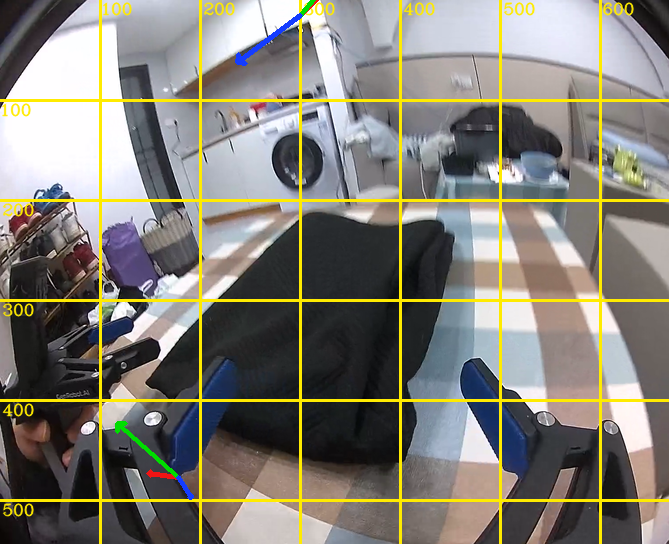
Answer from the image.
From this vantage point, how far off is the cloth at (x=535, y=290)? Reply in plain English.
In this image, the depth of the cloth at (x=535, y=290) is roughly 0.8 ft.
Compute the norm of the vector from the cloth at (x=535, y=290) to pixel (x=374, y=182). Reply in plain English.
Straight-line distance, the cloth at (x=535, y=290) to pixel (x=374, y=182): 5.8 ft.
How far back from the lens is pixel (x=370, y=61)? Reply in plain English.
Along the camera's viewing axis, pixel (x=370, y=61) is 6.8 ft out.
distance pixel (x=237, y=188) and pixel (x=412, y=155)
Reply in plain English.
Straight-line distance, pixel (x=237, y=188) to pixel (x=412, y=155): 6.2 ft.
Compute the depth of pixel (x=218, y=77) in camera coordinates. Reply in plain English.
Relative to the camera, pixel (x=218, y=77) sits at a depth of 8.0 ft.
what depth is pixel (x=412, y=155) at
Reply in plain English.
From where the picture was taken, pixel (x=412, y=155) is about 5.5 ft away.
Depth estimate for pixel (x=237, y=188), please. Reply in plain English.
The camera sees pixel (x=237, y=188) at a depth of 8.9 ft.
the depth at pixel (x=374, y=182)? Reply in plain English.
The distance from the camera to pixel (x=374, y=182) comes out to 6.1 ft.
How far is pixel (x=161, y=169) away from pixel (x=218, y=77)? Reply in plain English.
The segment joining pixel (x=161, y=169) and pixel (x=218, y=77) has a length of 4.3 ft.
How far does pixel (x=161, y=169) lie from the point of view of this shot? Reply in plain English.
From the viewpoint of this photo, pixel (x=161, y=169) is 8.5 ft away.
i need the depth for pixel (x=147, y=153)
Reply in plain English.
Pixel (x=147, y=153) has a depth from the camera of 7.7 ft.
